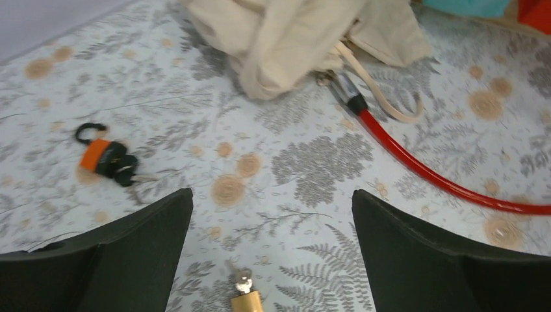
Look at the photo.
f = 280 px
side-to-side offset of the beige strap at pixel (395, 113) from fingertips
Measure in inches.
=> right 6.3
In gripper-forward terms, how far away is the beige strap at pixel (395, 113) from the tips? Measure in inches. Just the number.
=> 8.0
